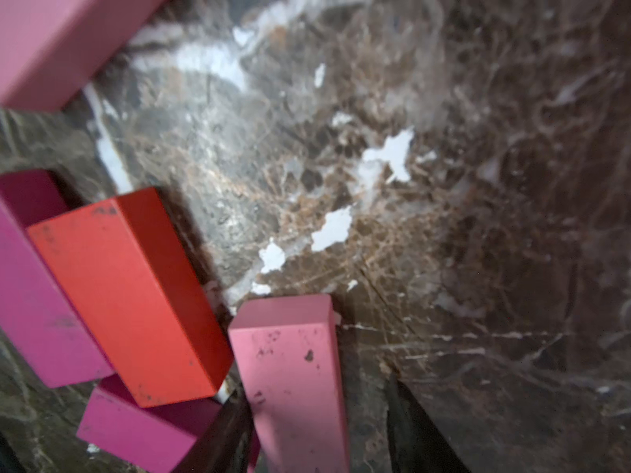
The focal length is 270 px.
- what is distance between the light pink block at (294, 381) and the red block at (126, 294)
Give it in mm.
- ~51 mm
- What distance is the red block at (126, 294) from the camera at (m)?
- ~0.072 m
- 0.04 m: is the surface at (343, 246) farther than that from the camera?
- yes
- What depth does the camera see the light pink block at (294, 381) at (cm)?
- ~7.6 cm
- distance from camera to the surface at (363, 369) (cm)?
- ~9.2 cm
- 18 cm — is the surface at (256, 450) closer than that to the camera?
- yes
